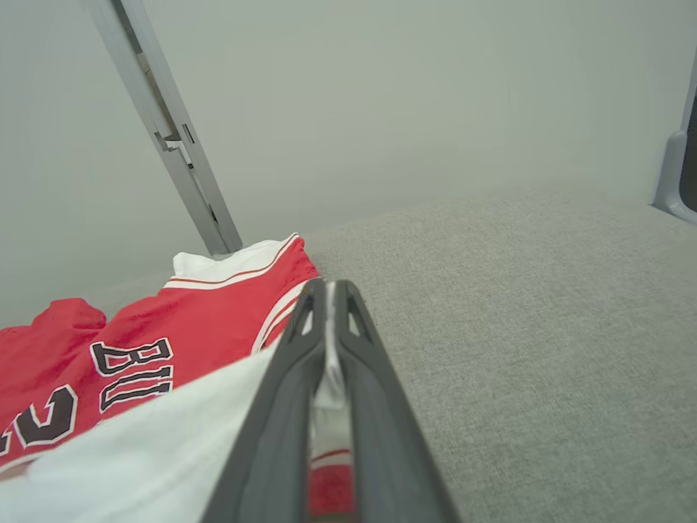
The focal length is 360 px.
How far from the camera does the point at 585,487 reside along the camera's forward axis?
0.550ft

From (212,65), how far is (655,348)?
2.181 ft

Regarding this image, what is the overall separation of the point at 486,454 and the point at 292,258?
0.690ft

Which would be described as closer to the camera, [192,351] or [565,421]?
[565,421]

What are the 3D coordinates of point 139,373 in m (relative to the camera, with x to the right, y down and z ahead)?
(-0.159, 0.085, 0.260)

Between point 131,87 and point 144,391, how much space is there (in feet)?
1.847

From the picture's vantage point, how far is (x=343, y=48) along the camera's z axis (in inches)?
23.63

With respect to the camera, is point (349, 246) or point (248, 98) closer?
point (349, 246)

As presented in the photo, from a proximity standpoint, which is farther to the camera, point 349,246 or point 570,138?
point 570,138

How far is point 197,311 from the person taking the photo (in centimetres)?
31.3

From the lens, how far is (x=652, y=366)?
8.27 inches

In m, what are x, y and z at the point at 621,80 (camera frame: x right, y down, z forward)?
(0.511, -0.339, 0.699)

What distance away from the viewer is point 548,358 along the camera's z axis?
22.5 cm

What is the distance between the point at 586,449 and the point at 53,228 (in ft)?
2.872

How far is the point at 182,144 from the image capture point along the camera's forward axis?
0.639 m

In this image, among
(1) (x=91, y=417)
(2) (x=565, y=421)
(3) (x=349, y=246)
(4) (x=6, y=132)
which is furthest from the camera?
(4) (x=6, y=132)

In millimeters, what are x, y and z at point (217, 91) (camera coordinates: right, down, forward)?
(-226, -295, 601)

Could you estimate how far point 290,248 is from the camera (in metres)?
0.338

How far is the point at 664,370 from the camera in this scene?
207 millimetres

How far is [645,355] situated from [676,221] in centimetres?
18.2

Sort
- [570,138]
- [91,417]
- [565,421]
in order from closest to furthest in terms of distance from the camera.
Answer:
[565,421] < [91,417] < [570,138]

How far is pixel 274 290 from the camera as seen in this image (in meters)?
0.310

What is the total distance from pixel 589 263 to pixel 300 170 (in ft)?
1.694
